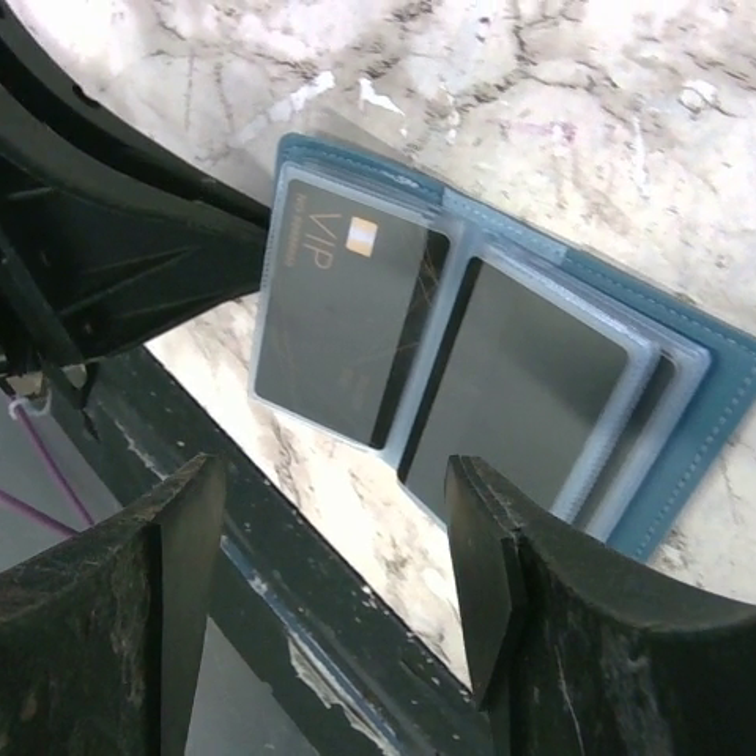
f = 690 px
(1) Which of the dark card at (526, 374) or the black VIP card at (359, 260) does not have the other one to its left, from the camera's view?
Solution: the black VIP card
(2) If the dark card at (526, 374) had to be moved to sit on the centre marker, should it go right or left?
Solution: left
